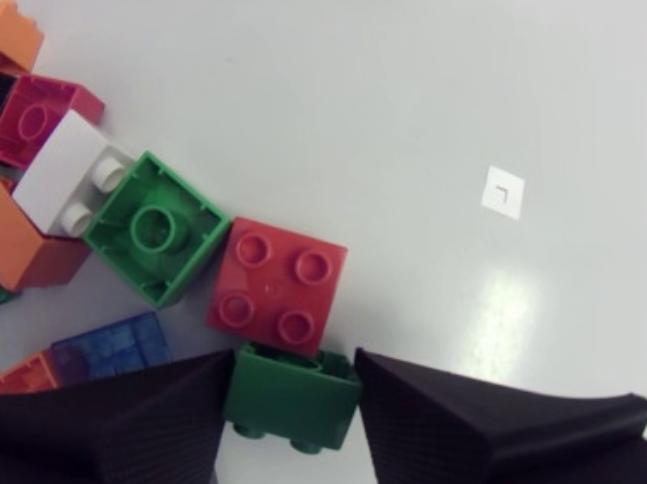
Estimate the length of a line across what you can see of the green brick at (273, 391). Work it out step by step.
True size ~ 3.9 cm
Edges: (230, 382), (354, 410)
Size in the image = sqrt((354 - 230)**2 + (410 - 382)**2) = 127 px
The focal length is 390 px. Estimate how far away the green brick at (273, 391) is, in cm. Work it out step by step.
Distance from the camera = focal length * true size / size in the image = 390 * 3.9 / 127 = 12.0 cm
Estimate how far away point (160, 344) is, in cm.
11.1
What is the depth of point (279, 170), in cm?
12.2
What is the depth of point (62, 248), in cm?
10.2
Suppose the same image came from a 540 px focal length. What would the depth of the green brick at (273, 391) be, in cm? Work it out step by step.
Distance from the camera = focal length * true size / size in the image = 540 * 3.9 / 127 = 16.6 cm
